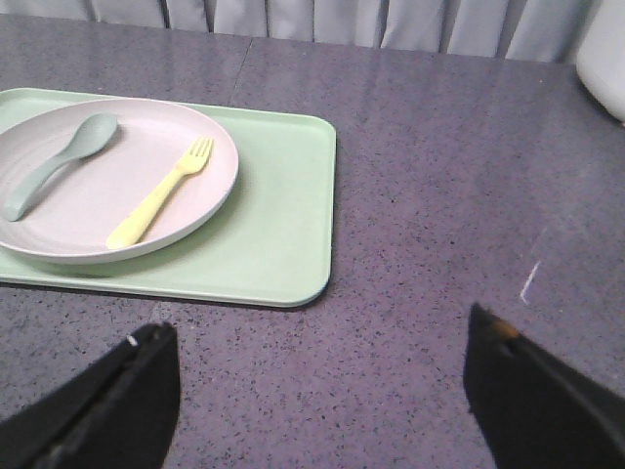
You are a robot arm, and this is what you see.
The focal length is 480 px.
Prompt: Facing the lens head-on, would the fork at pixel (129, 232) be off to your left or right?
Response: right

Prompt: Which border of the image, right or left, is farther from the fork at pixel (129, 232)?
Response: right

